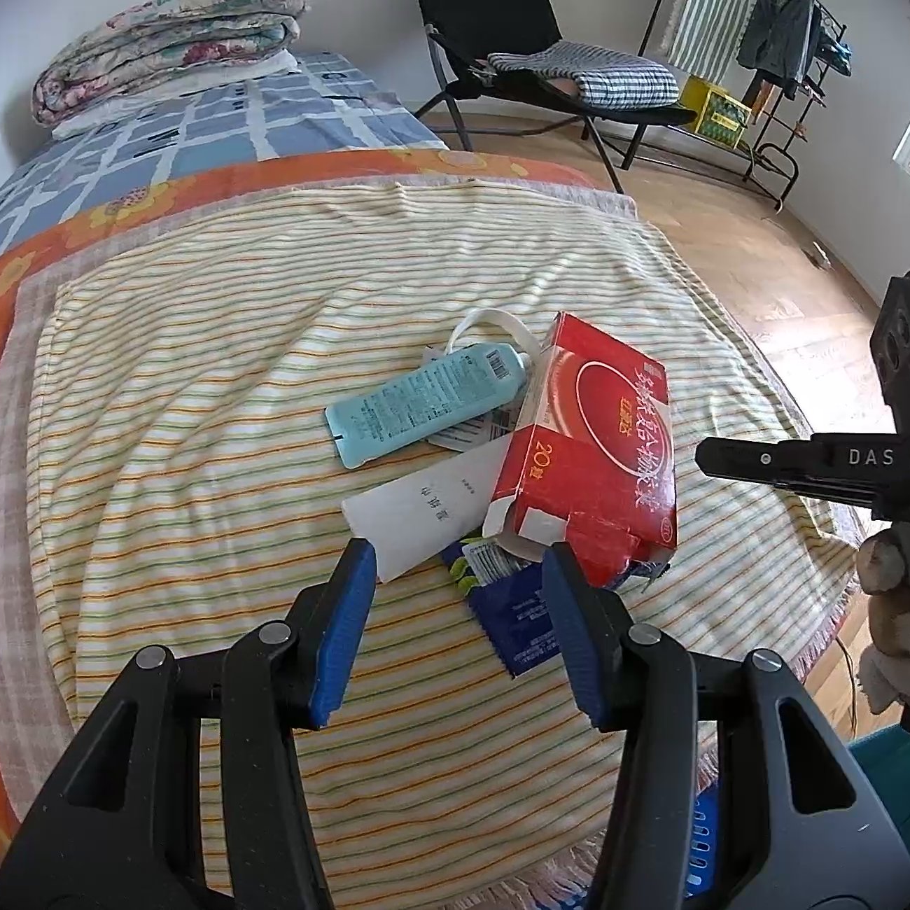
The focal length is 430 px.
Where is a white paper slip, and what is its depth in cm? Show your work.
Pixel: (413, 516)
Endpoints: (424, 469), (453, 543)
Size in the image = √((453 − 424)² + (543 − 469)²) = 79 px
True size ≈ 3.7 cm
Distance = focal length × true size ÷ size in the image = 430 × 3.7 ÷ 79 = 20.1 cm
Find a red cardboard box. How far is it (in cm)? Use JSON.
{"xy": [588, 475], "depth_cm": 17.2}
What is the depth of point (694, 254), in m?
1.09
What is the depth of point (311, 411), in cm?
20.9
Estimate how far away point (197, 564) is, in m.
0.16
